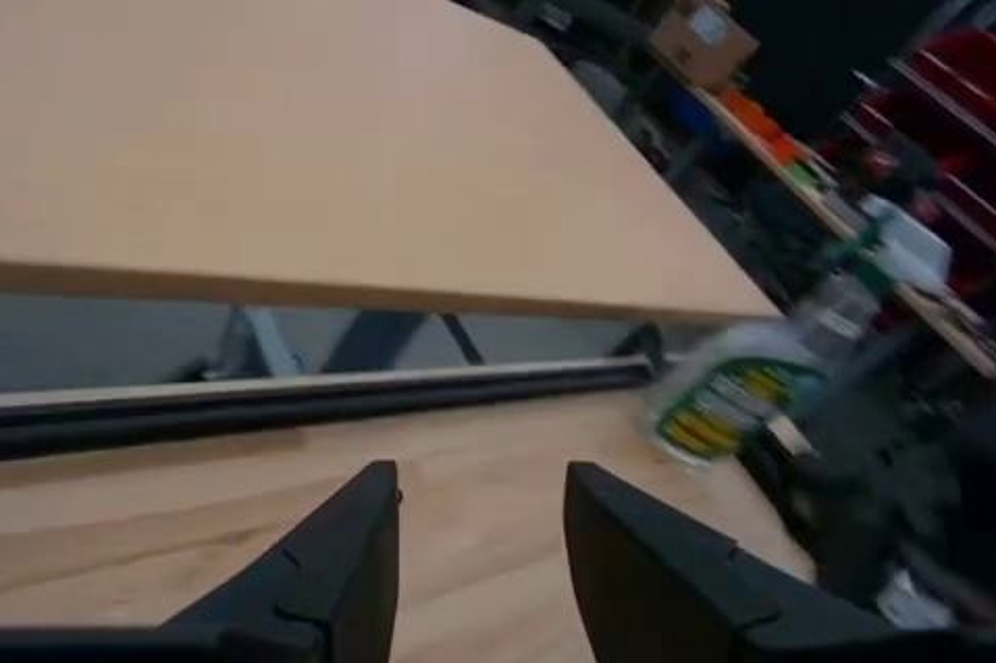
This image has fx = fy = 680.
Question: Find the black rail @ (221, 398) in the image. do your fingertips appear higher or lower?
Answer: Lower

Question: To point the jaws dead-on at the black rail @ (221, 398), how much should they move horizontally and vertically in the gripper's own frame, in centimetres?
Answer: Left: 13.8 cm / down: 9.2 cm

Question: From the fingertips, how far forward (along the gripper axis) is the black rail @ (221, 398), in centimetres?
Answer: About 27.9 cm

